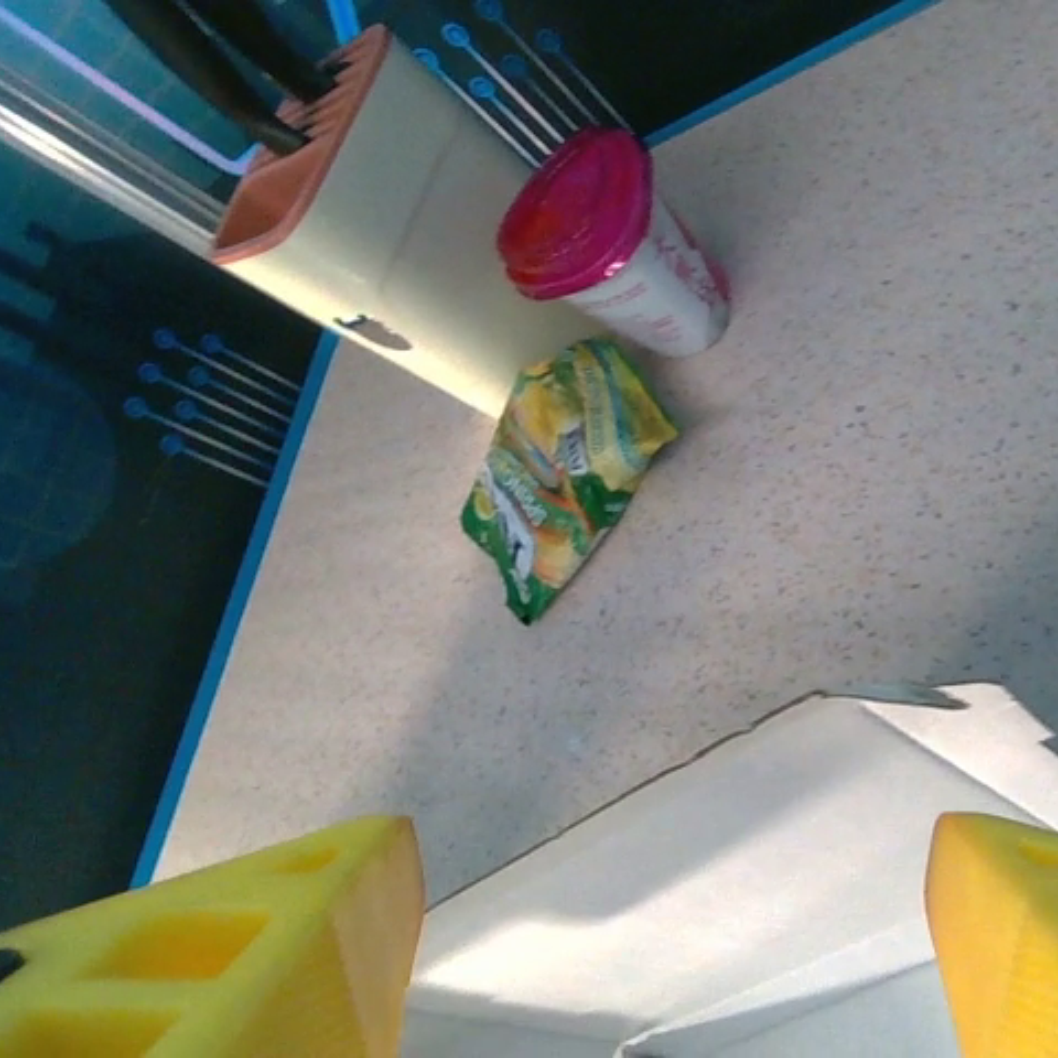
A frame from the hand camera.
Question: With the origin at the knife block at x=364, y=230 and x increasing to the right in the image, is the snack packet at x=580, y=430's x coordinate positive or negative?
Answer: Positive

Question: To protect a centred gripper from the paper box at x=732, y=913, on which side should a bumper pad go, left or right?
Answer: Right

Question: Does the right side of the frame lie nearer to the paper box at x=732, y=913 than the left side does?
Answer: Yes

